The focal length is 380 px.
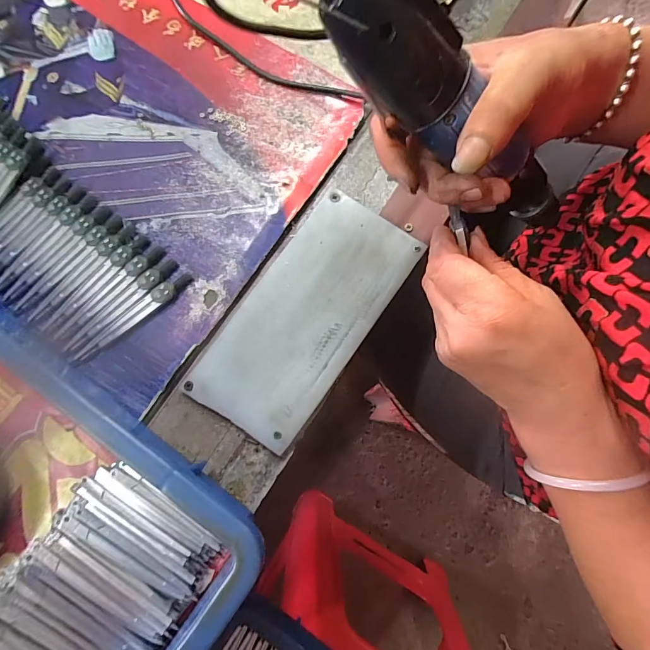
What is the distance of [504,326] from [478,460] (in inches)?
10.50

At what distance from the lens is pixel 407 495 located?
871 millimetres

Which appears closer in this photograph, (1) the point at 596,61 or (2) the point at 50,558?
(1) the point at 596,61

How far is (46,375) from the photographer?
0.967 feet

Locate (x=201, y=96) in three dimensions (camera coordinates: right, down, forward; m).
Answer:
(-0.111, -0.206, 0.343)

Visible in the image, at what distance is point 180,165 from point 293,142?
100mm

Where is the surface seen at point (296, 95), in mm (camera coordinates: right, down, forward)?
(-25, -206, 341)

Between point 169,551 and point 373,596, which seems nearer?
point 169,551

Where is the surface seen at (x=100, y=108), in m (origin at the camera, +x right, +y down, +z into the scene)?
(-0.202, -0.195, 0.343)

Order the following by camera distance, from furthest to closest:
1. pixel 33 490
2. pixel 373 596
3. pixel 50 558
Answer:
pixel 373 596 > pixel 33 490 > pixel 50 558

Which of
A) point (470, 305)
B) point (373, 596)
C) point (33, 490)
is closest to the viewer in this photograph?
point (470, 305)

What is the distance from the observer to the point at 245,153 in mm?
332

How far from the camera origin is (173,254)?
1.034ft

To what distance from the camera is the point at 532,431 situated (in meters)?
0.23

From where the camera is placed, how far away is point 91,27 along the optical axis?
0.36m

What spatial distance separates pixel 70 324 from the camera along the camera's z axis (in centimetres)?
30.2

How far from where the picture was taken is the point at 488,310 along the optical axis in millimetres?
192

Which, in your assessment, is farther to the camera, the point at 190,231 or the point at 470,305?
the point at 190,231

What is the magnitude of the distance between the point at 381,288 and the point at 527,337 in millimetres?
128

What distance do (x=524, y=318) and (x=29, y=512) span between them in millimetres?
350

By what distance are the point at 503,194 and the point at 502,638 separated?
0.97 meters

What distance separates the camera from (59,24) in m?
0.36

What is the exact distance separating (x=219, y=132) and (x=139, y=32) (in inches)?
5.34
